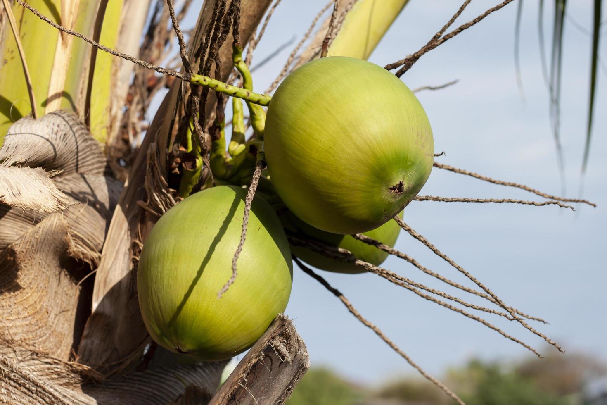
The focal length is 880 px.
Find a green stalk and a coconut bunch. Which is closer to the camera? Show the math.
Green stalk: at (249, 86), depth ≈ 109.1 cm
Coconut bunch: at (295, 198), depth ≈ 97.1 cm
Depths: 97.1 < 109.1
Closer to the camera: coconut bunch
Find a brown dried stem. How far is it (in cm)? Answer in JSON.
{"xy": [394, 280], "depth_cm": 109.0}
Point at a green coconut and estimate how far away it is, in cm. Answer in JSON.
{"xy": [347, 144], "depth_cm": 91.9}
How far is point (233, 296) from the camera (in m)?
0.940
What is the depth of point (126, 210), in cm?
119.7
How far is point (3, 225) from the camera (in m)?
1.132
